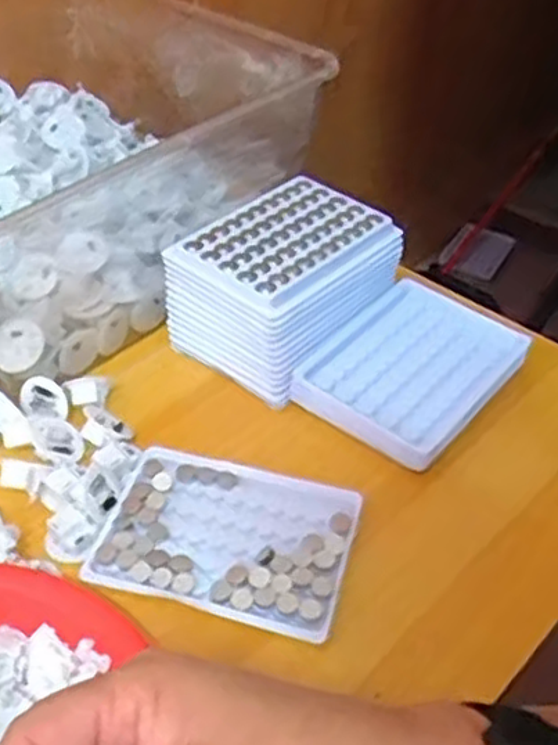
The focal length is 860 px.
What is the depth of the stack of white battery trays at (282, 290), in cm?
56.0
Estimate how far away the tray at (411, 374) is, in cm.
53.5
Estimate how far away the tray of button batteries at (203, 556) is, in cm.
45.4
